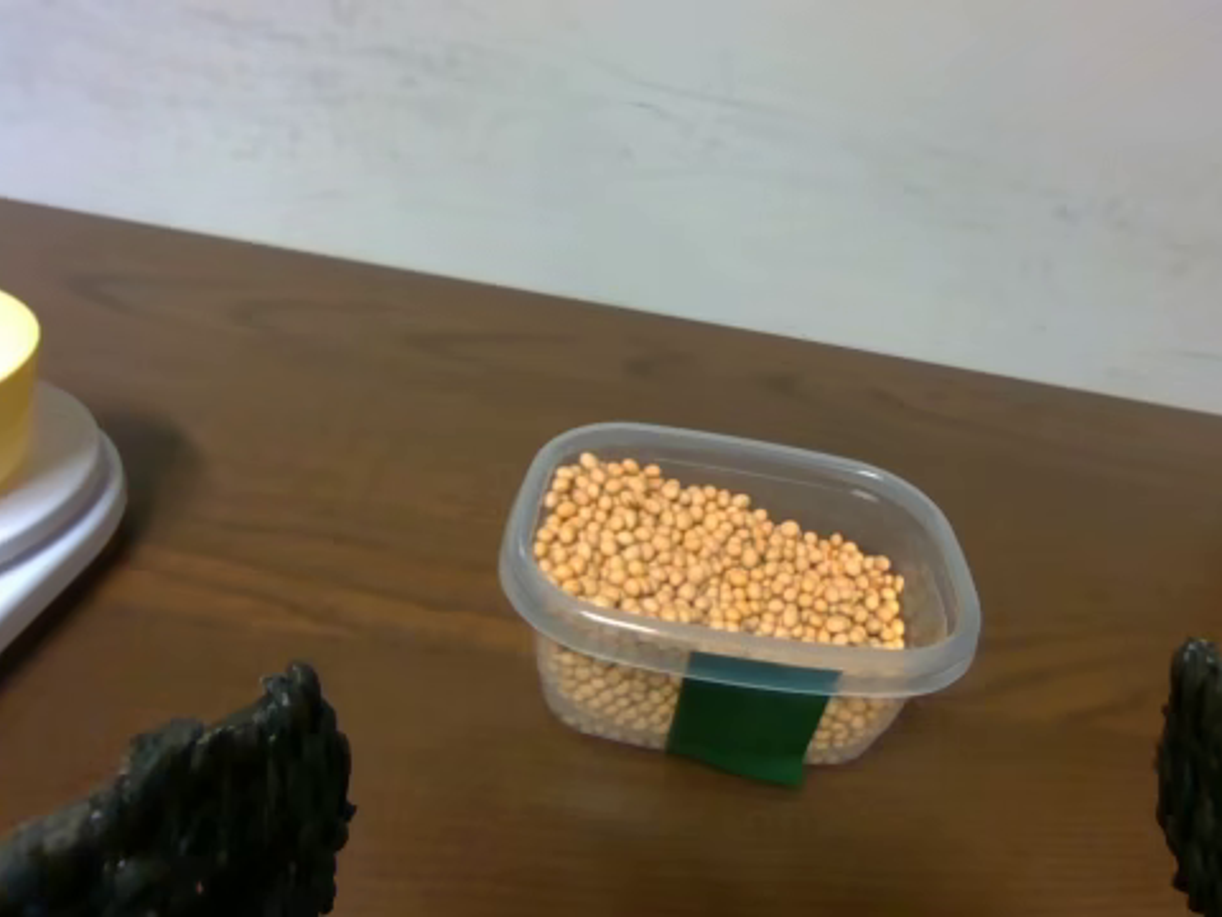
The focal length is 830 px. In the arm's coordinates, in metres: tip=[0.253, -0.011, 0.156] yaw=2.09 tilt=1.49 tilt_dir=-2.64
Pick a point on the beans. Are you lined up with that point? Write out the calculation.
Beans: at (719, 561)
Spot straight below the gripper: below the image
Error right in the image ≈ 0.013 m
Error up in the image ≈ 0.174 m
Image right, in the arm's axes = (cos(yaw), sin(yaw)) = (cos(2.09), sin(2.09)) = (-0.496, 0.868)
Image up, in the arm's axes = (-sin(yaw), cos(yaw)) = (-0.868, -0.496)
Move = error right * image right + error up * image up = 0.013 * (-0.496, 0.868) + 0.174 * (-0.868, -0.496) = (-0.157, -0.075) m
Goal = tip + move = (0.253, -0.011) + (-0.157, -0.075) = (0.096, -0.086) m
Length of the move = sqrt((-0.157)^2 + (-0.075)^2) = 0.174 m
Lined up (within 0.02 m)? 0.174 >= 0.02, so no
